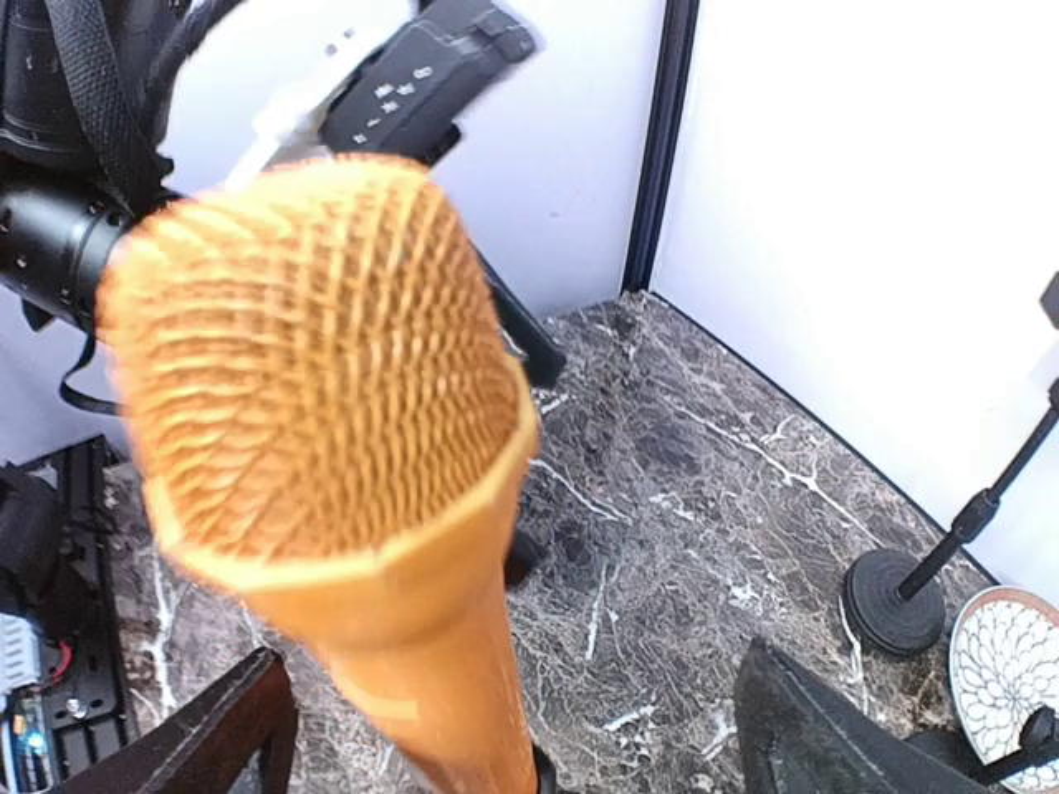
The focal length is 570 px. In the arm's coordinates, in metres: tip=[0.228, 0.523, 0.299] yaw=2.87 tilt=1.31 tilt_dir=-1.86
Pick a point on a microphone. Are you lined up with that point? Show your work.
Microphone: pixel (325, 392)
Where the gripper would land if it went straight down: below the image
Gap right in the image ≈ -0.023 m
Gap up in the image ≈ -0.001 m
Image right, in the arm's axes = (cos(yaw), sin(yaw)) = (cos(2.87), sin(2.87)) = (-0.963, 0.268)
Image up, in the arm's axes = (-sin(yaw), cos(yaw)) = (-0.268, -0.963)
Move = gap right · image right + gap up · image up = -0.023 · (-0.963, 0.268) + (-0.001) · (-0.268, -0.963) = (0.022, -0.005) m
New position = tip + move = (0.228, 0.523) + (0.022, -0.005) = (0.250, 0.518) m
Distance to move = √(0.022² + (-0.005)²) = 0.023 m
Lined up (within 0.02 m)? 0.023 ≥ 0.02, so no
